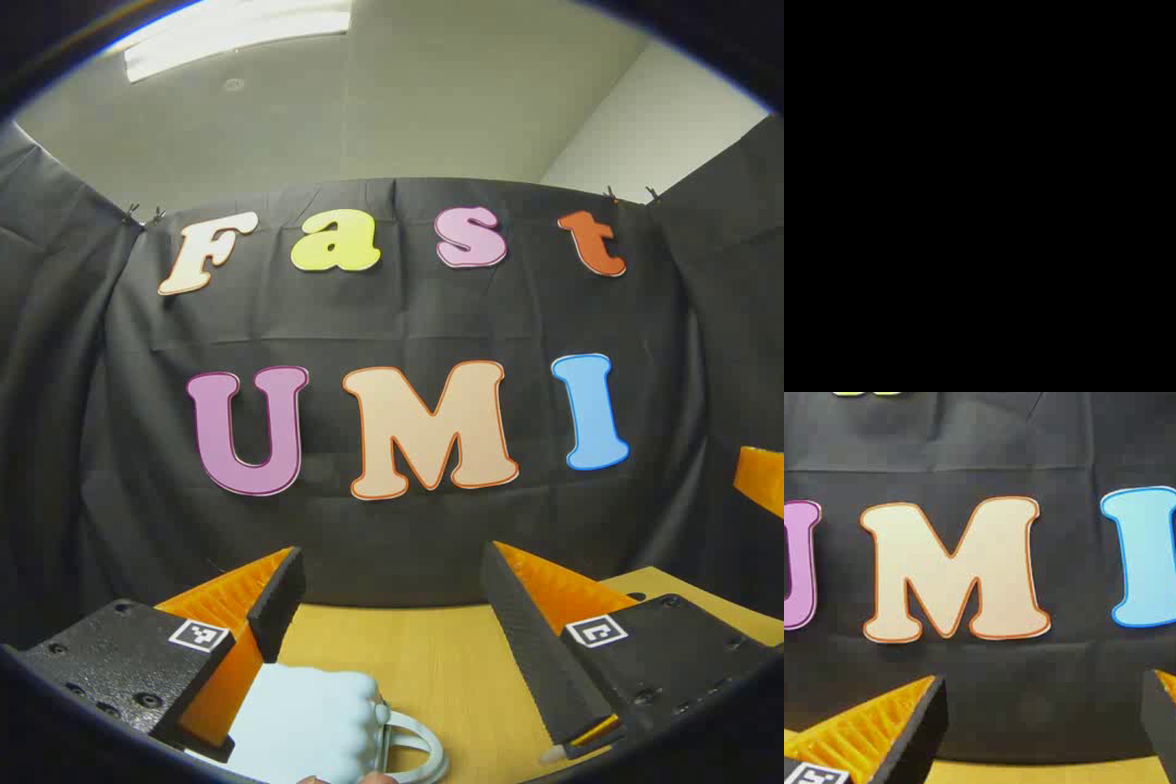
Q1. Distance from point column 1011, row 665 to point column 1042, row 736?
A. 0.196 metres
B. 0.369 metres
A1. A

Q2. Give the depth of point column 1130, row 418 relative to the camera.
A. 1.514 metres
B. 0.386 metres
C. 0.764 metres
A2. C

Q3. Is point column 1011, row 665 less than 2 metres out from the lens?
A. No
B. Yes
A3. B

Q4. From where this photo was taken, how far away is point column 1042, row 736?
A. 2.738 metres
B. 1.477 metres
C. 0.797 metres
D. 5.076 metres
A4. C

